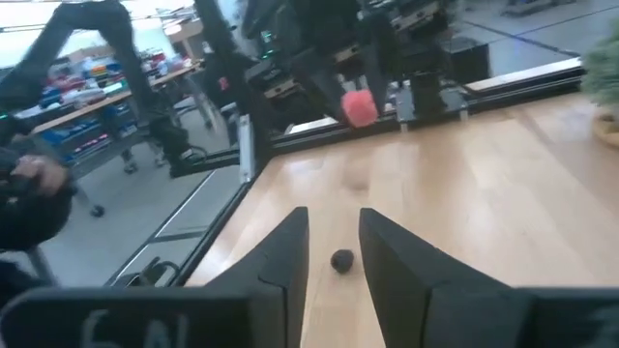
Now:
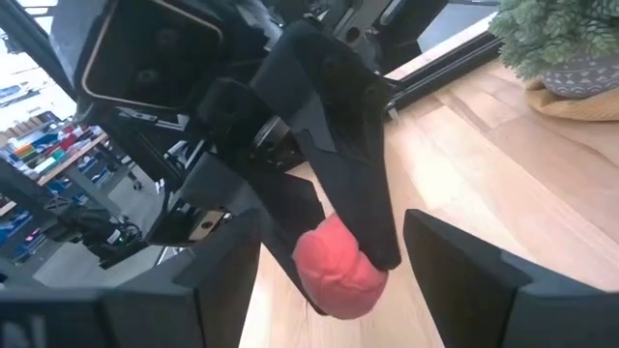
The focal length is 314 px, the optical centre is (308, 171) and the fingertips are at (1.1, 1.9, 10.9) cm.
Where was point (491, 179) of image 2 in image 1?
[542, 178]
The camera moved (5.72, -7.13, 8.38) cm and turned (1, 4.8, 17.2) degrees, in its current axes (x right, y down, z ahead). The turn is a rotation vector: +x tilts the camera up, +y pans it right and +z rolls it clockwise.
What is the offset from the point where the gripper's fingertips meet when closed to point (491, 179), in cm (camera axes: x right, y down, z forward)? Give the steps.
Match in image 1: (542, 178)
Lens distortion: small
Corrected for the turn = (542, 178) rotated by (-1, -4.8, -17.2) degrees = (496, 121)
Shift in y = 121 − 179 = -58 px
Pixels from centre = 121 − 171 = -50 px
Depth = (focal length × move down − pixels from centre × move ahead) / shift = (314 × (-7.13) − (-50) × 8.38) / (-58) = (-2238.82 − (-419)) / (-58) = -1819.82 / (-58) = 31.4 cm
Right of the camera ≈ 18.6 cm
Down from the camera ≈ 0.8 cm
From the fingertips = (right, down, depth) − fingertips = (18.6, 0.8, 31.4) − (1.1, 1.9, 10.9) = (17.5, -1.1, 20.5) cm
Between the fingers? no
